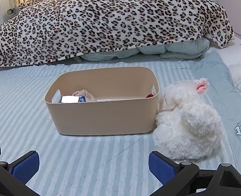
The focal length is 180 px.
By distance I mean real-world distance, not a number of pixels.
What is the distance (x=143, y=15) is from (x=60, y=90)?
1.712 ft

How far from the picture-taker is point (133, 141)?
0.451m

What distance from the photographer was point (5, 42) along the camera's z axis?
86.2cm

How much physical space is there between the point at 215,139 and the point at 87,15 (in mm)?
749

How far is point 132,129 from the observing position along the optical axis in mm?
458

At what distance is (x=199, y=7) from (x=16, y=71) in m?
1.019

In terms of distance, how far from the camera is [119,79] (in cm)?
59.5

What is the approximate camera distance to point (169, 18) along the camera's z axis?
30.63 inches

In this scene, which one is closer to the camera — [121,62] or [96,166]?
[96,166]

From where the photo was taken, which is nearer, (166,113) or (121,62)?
(166,113)

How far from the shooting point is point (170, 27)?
31.19 inches

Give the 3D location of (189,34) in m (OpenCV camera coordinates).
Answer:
(0.334, -0.301, 0.787)

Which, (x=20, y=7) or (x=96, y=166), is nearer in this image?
(x=96, y=166)

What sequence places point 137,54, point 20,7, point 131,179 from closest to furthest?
point 131,179, point 137,54, point 20,7

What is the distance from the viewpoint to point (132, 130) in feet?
1.508

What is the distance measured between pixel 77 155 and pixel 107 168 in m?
0.084

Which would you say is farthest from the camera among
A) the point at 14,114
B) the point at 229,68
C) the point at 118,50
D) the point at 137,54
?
the point at 137,54

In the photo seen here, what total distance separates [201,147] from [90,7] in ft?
2.514

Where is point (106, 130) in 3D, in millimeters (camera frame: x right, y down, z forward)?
(-36, 81, 455)

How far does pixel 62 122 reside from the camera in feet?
1.474

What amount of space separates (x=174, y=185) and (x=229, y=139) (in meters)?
0.458

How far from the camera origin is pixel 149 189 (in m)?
0.335

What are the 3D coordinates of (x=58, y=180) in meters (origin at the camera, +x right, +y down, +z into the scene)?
(-0.133, 0.181, 0.350)
